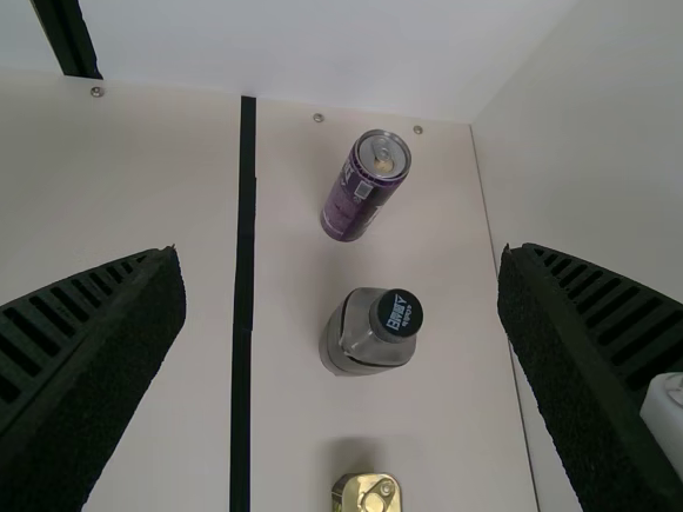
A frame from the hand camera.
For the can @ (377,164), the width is 5.2 cm.
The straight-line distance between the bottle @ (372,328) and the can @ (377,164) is 15.0 cm.
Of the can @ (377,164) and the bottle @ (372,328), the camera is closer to the bottle.
